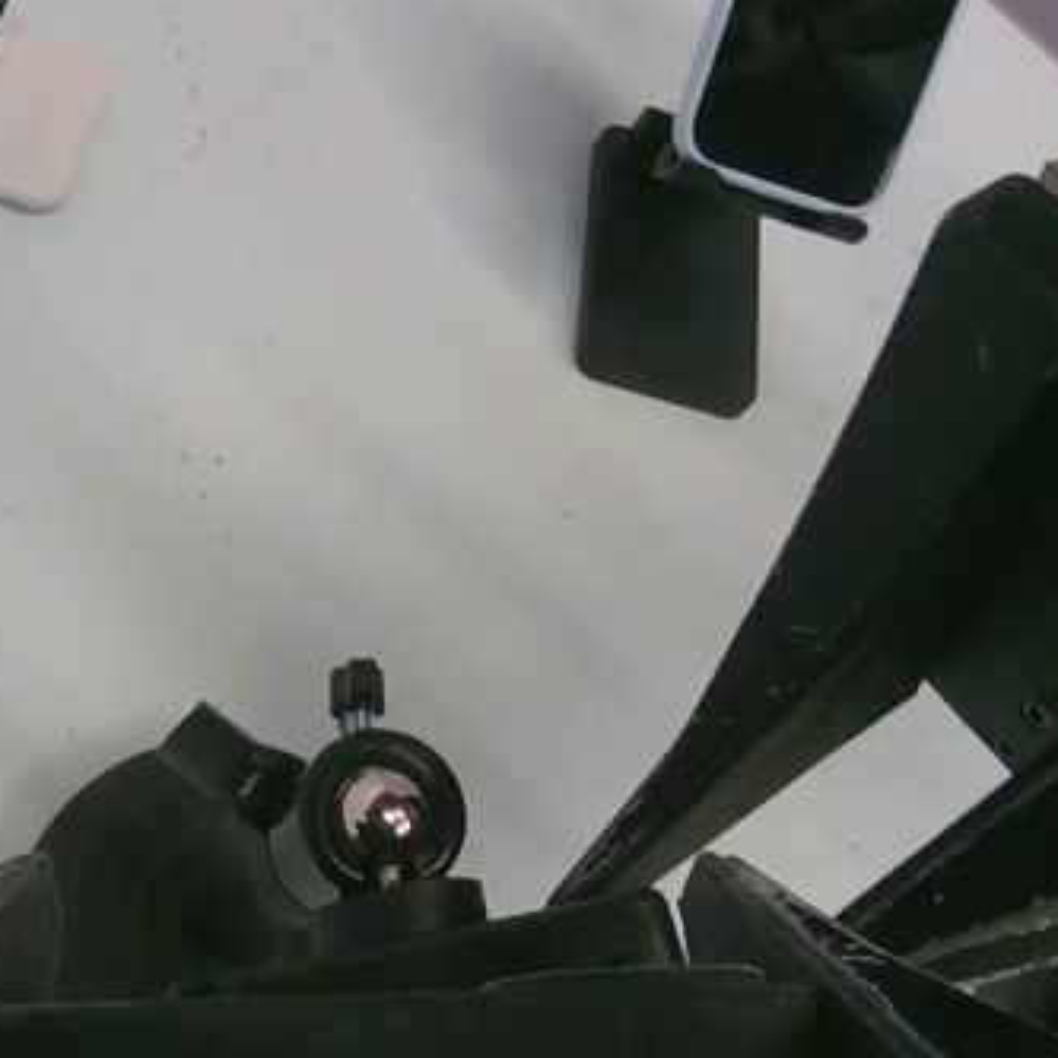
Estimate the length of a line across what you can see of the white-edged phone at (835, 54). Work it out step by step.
Real size ≈ 7.2 cm
Endpoints: (714, 14), (925, 84)
Apparent size = √((925 - 714)² + (84 - 14)²) = 222 px
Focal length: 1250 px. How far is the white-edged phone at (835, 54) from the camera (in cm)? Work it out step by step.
Distance from the camera = focal length · real size / apparent size = 1250 · 7.2 / 222 = 40.5 cm
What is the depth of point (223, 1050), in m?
0.095
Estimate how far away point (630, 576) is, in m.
0.431
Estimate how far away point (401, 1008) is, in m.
0.097
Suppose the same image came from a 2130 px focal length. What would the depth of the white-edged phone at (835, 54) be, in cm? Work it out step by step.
Distance from the camera = focal length · real size / apparent size = 2130 · 7.2 / 222 = 69.1 cm
